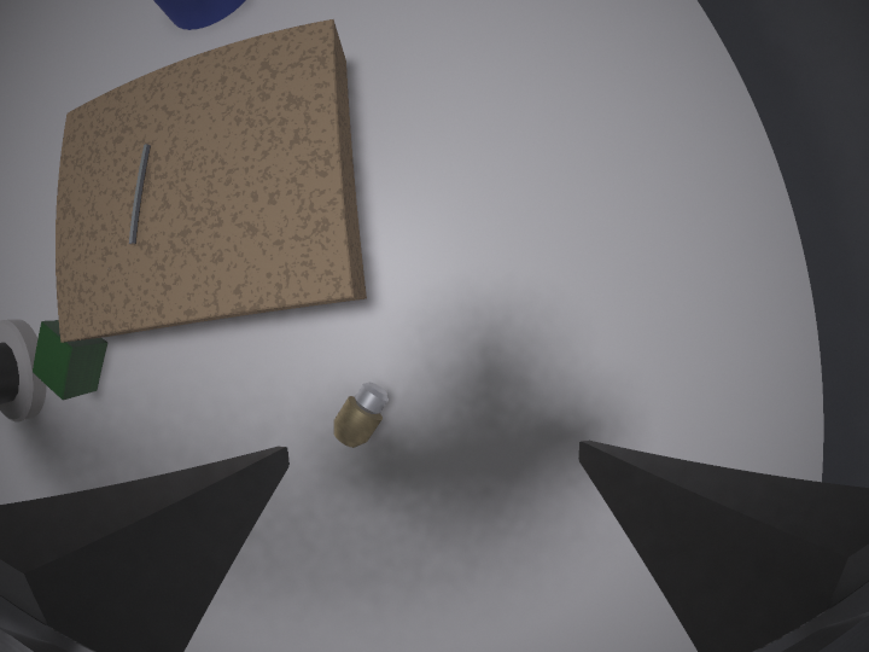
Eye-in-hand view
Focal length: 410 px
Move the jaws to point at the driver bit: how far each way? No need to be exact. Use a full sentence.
To aim the arm at the driver bit, jog it 7 inches left and 4 inches up.
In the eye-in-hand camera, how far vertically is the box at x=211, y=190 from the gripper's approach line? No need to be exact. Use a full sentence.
In the gripper frame, the box at x=211, y=190's up/down displacement from the approach line is 4 inches up.
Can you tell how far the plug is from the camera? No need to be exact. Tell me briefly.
The plug sits 9 inches from the camera.
